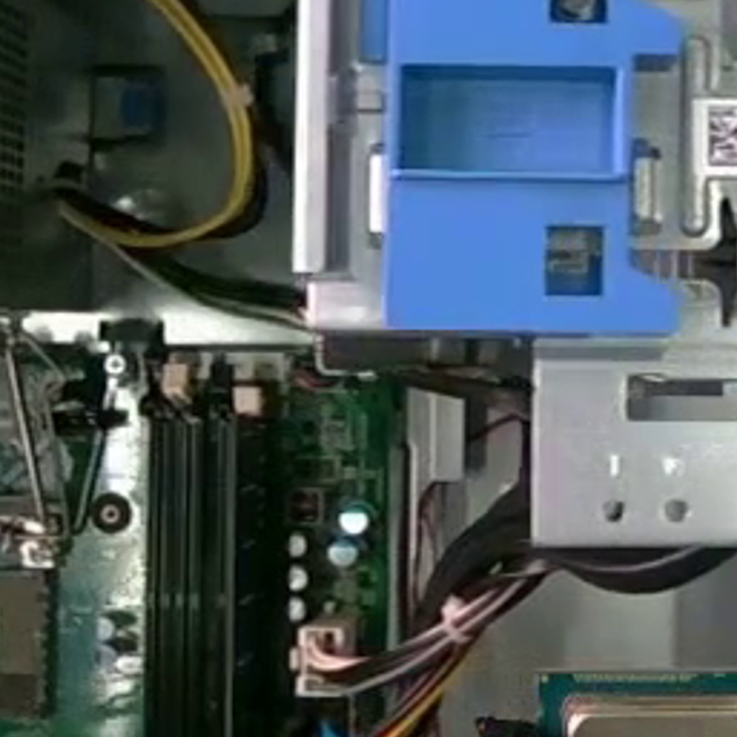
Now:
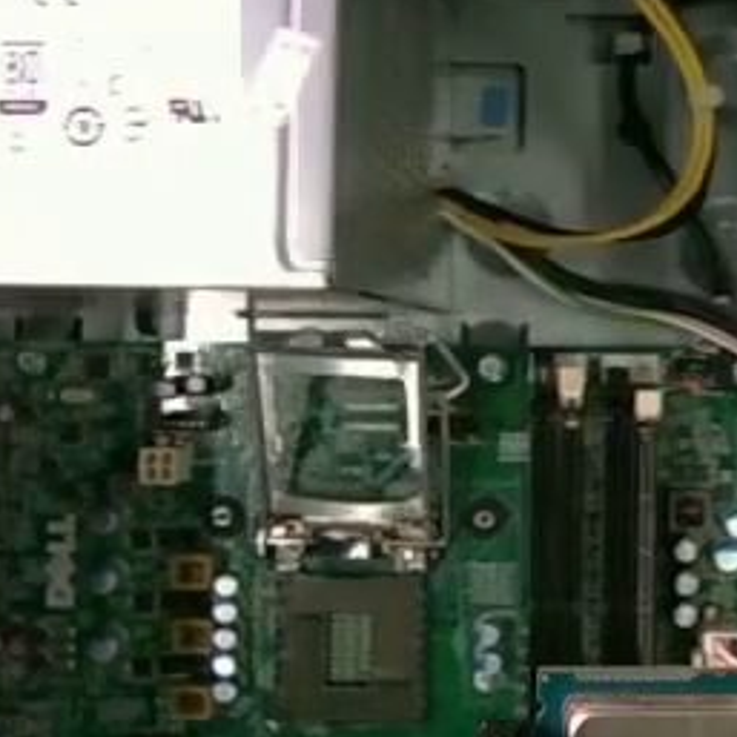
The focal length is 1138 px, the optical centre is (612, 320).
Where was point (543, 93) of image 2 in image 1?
[179, 93]
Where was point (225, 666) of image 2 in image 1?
out of view
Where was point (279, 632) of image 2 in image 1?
out of view
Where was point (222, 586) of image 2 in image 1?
out of view
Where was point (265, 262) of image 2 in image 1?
out of view
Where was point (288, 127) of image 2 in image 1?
out of view
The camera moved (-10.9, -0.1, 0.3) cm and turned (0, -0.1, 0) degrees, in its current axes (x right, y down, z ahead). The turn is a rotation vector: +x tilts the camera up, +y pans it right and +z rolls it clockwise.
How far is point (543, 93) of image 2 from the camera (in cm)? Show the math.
Same point in image 1: (179, 93)
Lens distortion: small
Without the rotation = (179, 93) rotated by (0, 0.1, 0) degrees = (181, 93)
Disparity in x = 181 - 543 = -362 px
Pixels from centre = 181 - 612 = -431 px
Depth = (focal length · move right - pixels from centre · move ahead) / disparity = (1138 · (-10.9) - (-431) · 0.3) / (-362) = (-12404.2 - (-129.3)) / (-362) = -12274.9 / (-362) = 33.9 cm
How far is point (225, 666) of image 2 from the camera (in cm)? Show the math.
Same point in image 1: out of view, so can't triangulate
Estimated depth ≈ 31.5 cm
